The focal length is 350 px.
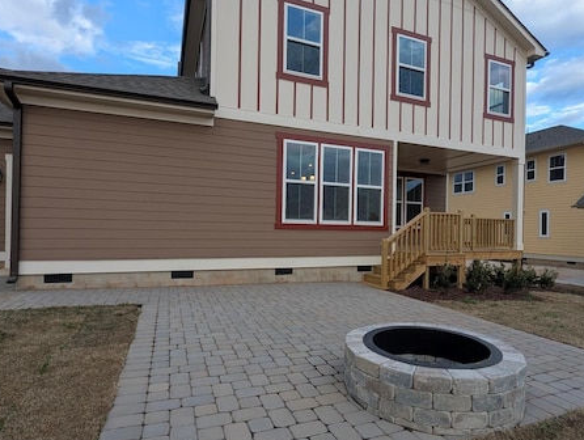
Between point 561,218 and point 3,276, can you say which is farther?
point 561,218

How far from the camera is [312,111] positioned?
27.8 ft

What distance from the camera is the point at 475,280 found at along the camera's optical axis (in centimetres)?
799

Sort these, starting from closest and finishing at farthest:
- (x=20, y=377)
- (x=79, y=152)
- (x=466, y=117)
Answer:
1. (x=20, y=377)
2. (x=79, y=152)
3. (x=466, y=117)

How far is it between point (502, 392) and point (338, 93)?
766 centimetres

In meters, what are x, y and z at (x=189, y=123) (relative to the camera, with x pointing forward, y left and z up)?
(7.57, 2.13, 2.00)

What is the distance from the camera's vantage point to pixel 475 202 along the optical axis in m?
20.9

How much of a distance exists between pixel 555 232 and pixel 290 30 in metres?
16.7

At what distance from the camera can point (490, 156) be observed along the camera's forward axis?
10637 mm

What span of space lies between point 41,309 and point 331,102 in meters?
7.12

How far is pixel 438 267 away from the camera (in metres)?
8.73

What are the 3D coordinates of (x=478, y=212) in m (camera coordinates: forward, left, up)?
(20.87, -11.29, 0.41)

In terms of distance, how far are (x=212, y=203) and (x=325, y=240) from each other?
282 centimetres

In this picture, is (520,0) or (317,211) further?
(520,0)

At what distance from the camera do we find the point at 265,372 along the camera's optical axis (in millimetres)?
3289

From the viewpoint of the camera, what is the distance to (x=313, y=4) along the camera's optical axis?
8.48m

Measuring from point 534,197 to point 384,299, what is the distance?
16086 millimetres

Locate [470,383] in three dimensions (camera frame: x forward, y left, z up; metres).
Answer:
(2.34, -1.23, -1.12)

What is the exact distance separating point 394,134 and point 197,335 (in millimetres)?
7277

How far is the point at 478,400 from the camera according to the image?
234 cm

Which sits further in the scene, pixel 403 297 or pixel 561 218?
pixel 561 218

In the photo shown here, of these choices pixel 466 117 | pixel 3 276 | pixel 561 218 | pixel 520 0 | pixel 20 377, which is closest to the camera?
pixel 20 377

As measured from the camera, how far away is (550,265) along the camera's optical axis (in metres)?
17.1
